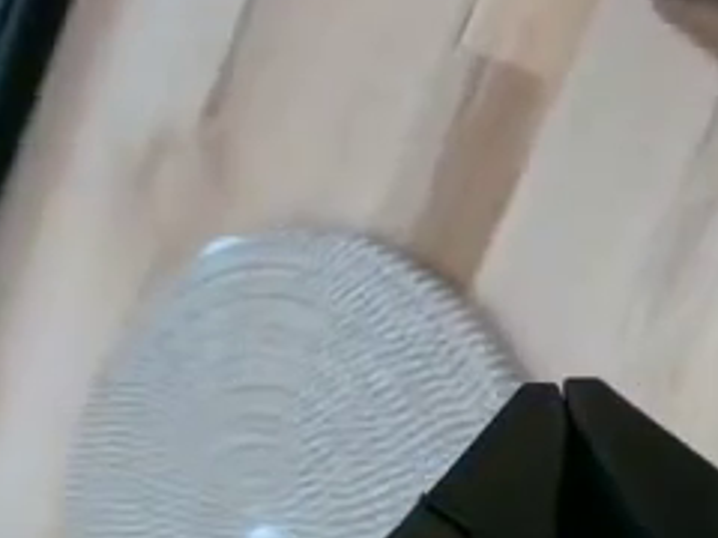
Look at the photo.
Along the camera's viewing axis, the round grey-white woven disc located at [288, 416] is 304 mm out.
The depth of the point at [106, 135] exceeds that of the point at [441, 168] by 96 mm.
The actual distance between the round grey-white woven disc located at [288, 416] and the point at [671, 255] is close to 129 mm.
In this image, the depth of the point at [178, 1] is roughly 366 mm.
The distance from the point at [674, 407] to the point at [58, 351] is 246 mm.
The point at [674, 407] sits 236 mm from the camera.
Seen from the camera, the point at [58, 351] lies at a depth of 388 mm.
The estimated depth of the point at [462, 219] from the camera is 281 mm.
